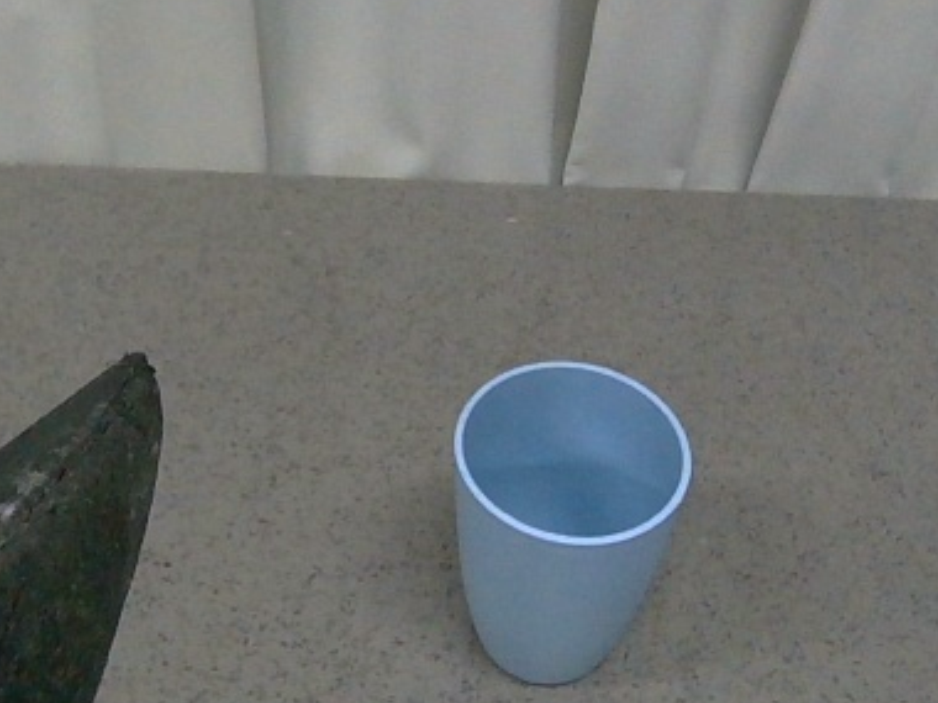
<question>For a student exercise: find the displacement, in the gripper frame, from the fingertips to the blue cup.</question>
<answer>right by 0.021 meters, down by 0.170 meters, forward by 0.129 meters</answer>
